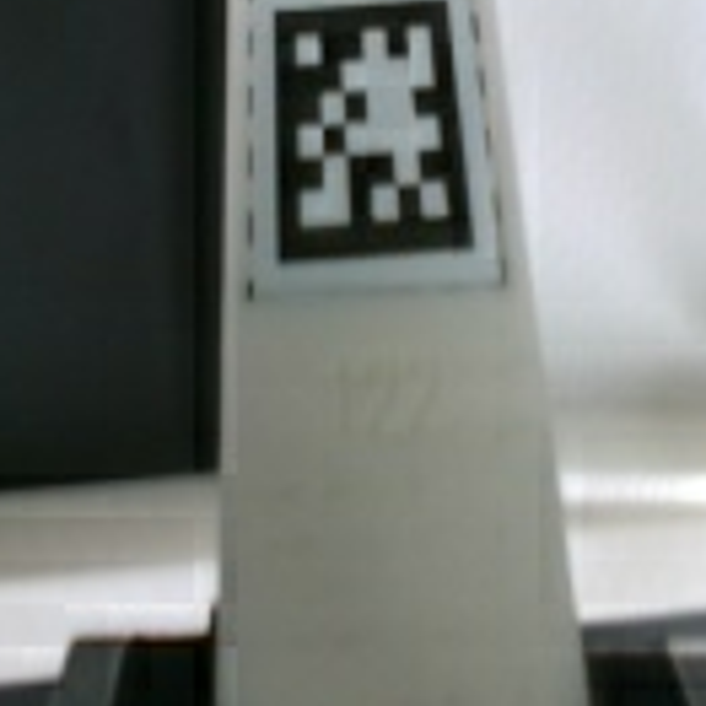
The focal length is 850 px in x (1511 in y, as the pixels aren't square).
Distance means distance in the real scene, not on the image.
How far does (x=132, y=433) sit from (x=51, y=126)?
0.06 metres

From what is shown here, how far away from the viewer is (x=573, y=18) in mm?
214

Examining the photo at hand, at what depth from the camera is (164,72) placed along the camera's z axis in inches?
9.90

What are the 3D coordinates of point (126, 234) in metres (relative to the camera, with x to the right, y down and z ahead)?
(-0.070, -0.020, 0.259)

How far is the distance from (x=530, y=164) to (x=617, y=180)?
0.95 inches

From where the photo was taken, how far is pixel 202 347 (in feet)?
0.88

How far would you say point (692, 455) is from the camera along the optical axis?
24.4 cm

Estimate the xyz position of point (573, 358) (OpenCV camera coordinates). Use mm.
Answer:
(60, 1, 235)

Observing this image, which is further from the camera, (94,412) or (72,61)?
(94,412)

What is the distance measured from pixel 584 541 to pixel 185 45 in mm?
139

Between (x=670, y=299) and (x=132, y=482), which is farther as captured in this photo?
(x=132, y=482)

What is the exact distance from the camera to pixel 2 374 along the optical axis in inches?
10.33

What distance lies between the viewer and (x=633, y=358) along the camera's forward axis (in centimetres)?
23.7

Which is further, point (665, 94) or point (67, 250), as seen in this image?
point (67, 250)

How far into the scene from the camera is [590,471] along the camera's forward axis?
9.35 inches

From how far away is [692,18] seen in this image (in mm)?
252

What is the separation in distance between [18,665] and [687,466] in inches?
7.12

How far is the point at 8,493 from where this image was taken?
25.9 centimetres

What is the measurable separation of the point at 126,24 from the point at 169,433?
75 millimetres

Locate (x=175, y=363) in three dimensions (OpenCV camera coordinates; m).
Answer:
(-0.057, 0.002, 0.270)

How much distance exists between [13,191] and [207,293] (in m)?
0.06
